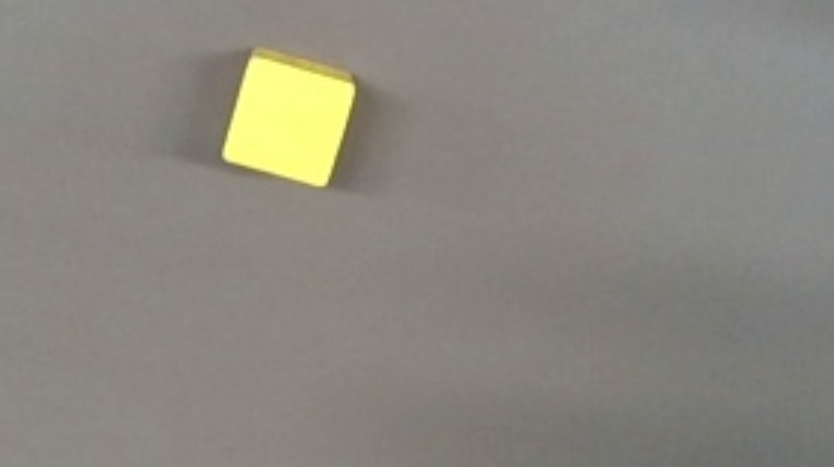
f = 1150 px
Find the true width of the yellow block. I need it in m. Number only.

0.048

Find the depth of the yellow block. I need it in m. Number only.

0.514

